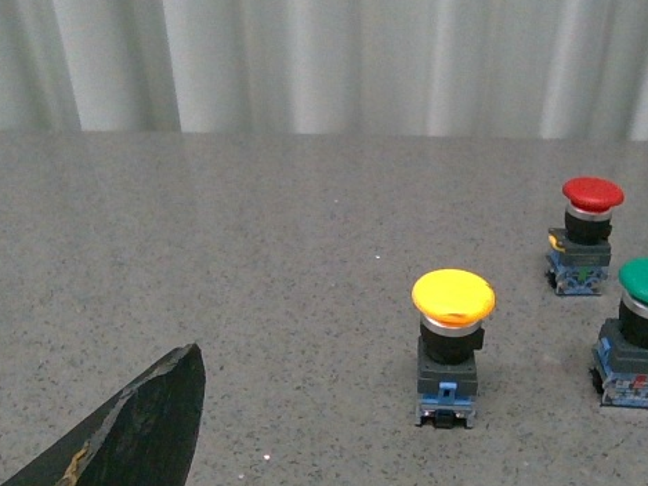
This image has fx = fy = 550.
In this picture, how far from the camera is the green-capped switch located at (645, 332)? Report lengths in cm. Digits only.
25.9
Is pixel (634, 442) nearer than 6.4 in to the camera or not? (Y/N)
N
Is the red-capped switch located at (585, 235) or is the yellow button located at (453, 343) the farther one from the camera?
red-capped switch
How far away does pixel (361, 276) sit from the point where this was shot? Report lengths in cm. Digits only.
40.3
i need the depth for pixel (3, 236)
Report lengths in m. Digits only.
0.477
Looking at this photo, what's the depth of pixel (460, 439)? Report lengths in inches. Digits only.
10.7
